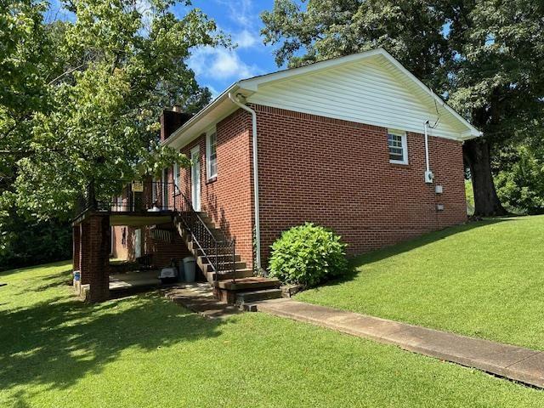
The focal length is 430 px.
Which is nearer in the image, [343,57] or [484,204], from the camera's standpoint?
[343,57]

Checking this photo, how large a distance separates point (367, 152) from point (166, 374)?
934cm

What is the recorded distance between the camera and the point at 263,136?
10.7m

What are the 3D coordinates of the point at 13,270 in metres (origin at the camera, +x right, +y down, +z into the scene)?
(-17.15, 4.42, 28.20)

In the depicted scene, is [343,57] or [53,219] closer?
[343,57]

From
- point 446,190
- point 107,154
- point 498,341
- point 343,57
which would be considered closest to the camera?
point 498,341

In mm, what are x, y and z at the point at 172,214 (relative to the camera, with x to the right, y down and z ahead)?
(-2870, 308, 12336)

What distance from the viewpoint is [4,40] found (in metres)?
6.54

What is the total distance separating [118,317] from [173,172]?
822cm

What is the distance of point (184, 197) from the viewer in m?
13.2

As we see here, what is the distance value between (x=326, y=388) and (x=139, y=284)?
1080 cm

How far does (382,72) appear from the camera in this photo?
13.2 meters

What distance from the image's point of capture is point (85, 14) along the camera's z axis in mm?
12367

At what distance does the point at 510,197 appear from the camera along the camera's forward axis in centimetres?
3164

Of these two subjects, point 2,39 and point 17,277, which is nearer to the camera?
point 2,39

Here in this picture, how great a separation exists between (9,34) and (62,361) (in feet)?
16.6

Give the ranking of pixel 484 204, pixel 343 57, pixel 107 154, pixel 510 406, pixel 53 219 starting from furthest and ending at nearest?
pixel 53 219
pixel 484 204
pixel 343 57
pixel 107 154
pixel 510 406

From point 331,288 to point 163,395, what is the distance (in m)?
5.10

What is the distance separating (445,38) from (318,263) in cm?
1754

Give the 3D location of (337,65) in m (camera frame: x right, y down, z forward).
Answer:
(1.85, -3.89, 11.98)

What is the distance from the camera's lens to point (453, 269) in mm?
8680

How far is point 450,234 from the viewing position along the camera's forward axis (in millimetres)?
12289

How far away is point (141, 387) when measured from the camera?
4605 mm
